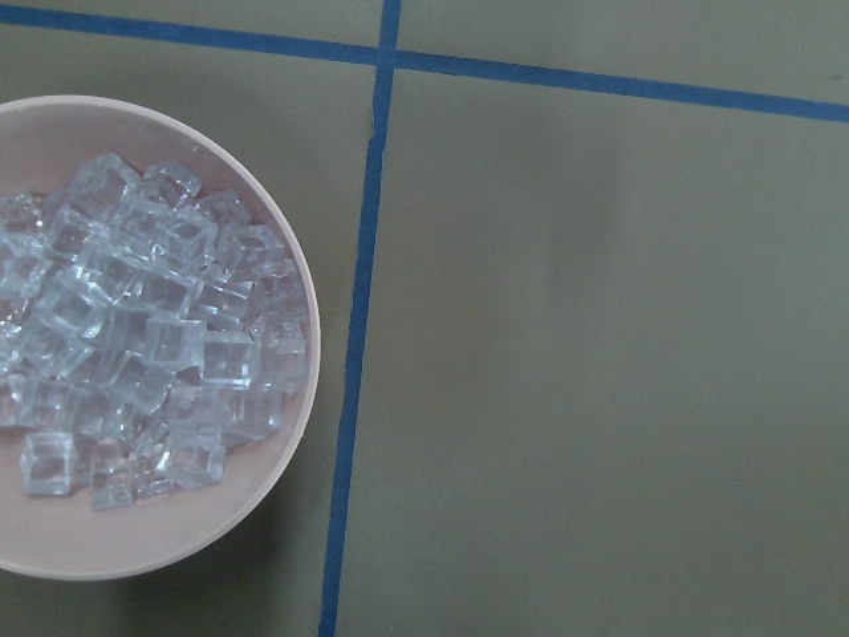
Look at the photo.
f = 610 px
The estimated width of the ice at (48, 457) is 3 cm.
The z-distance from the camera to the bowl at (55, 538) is 28 cm.
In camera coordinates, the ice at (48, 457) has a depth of 31 cm.
